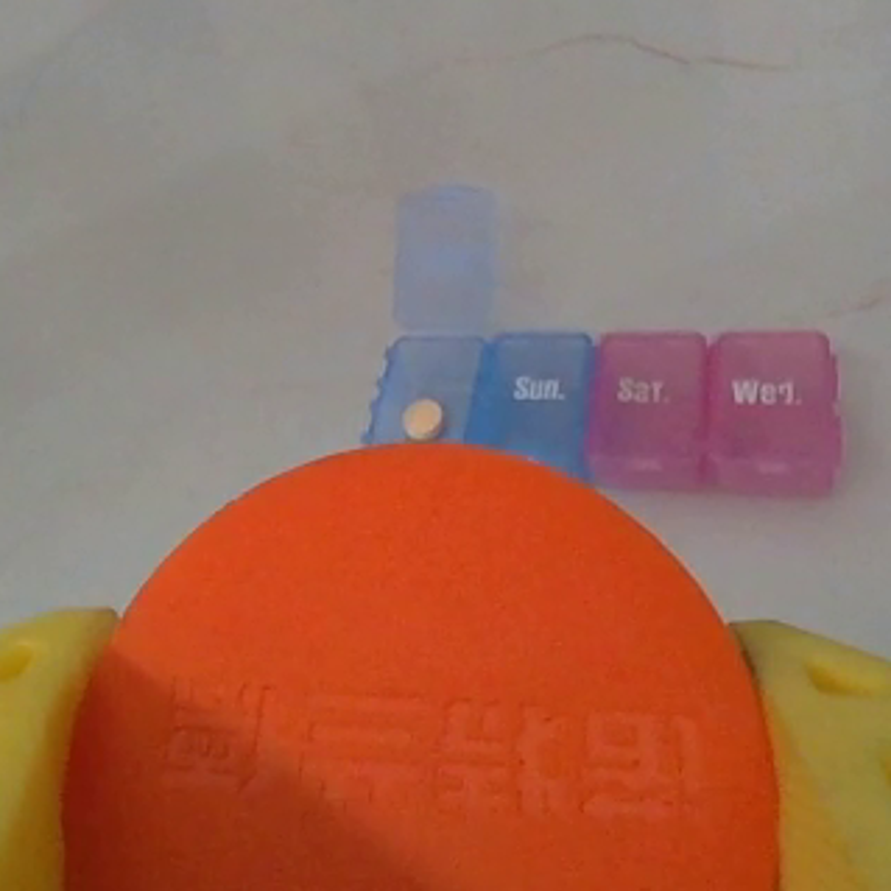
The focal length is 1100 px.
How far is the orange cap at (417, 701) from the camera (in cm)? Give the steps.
Actual span ~ 4.7 cm
Opposite edges: (85, 701), (758, 701)
Apparent span = 758 - 85 = 673 px
Depth = focal length * actual span / apparent span = 1100 * 4.7 / 673 = 7.7 cm
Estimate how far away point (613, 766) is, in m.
0.073
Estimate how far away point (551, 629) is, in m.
0.078
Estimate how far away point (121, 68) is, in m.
0.483
